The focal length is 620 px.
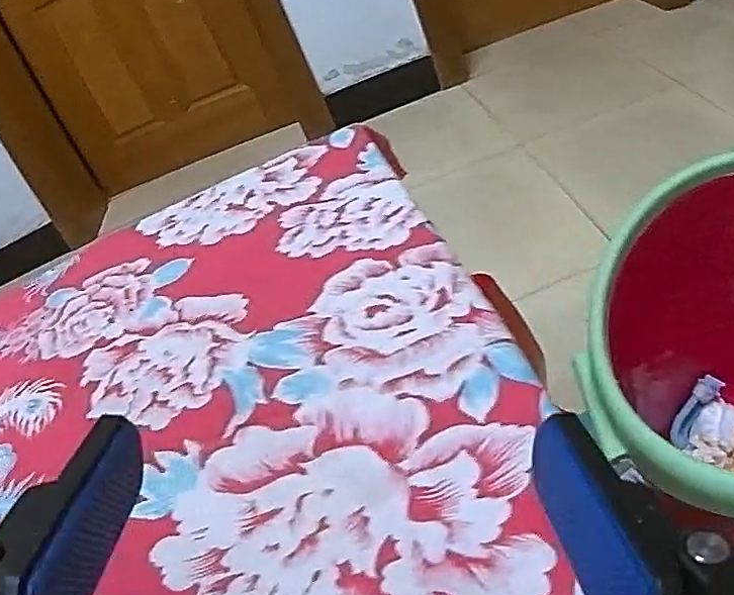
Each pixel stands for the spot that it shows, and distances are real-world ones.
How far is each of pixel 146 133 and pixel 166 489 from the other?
6.423ft

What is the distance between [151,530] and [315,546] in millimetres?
94

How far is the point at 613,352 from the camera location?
347mm

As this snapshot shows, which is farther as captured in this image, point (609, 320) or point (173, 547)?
point (609, 320)

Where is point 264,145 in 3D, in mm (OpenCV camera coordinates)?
(-339, -502, 1998)

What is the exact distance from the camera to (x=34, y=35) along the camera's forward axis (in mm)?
1743

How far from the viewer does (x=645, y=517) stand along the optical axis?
0.085 metres

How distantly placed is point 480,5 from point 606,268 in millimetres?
1872

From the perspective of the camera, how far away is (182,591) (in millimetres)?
255

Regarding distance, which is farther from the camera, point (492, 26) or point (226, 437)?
point (492, 26)

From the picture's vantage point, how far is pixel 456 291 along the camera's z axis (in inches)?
13.43

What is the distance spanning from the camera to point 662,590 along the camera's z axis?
2.74 inches

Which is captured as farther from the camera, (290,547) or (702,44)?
(702,44)

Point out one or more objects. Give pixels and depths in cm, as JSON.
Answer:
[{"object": "red flowered tablecloth", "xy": [313, 468], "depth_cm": 28.7}]

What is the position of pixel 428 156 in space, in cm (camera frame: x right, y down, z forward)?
(16.3, -37.0, 159.7)

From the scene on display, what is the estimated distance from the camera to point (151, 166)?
6.868 ft

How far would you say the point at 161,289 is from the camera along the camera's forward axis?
0.460 m

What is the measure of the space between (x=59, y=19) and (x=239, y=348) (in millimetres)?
1900
